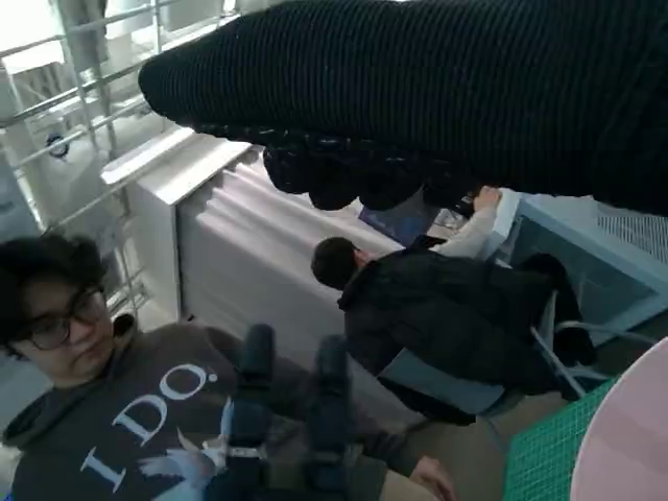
**Question:** How far into the scene is point (333, 281), counting from the camera? Reply in plain English.
**Answer:** The depth is 1.56m.

**Question:** Who's closer to the camera, point (514, 381) or point (138, 98)? Reply in plain English.
**Answer:** Point (514, 381) is nearer.

**Question:** How far away does point (644, 269) sit from the point where this was shot? Reply in plain English.
**Answer:** Its depth is about 1.37m.

